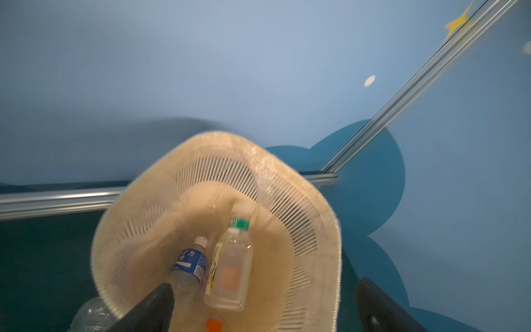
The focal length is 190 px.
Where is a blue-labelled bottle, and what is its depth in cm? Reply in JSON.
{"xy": [188, 267], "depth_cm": 29.4}
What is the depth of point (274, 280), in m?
0.332
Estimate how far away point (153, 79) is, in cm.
25.4
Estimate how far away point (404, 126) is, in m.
0.518
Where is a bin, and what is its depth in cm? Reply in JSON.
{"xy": [315, 195], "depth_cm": 27.9}
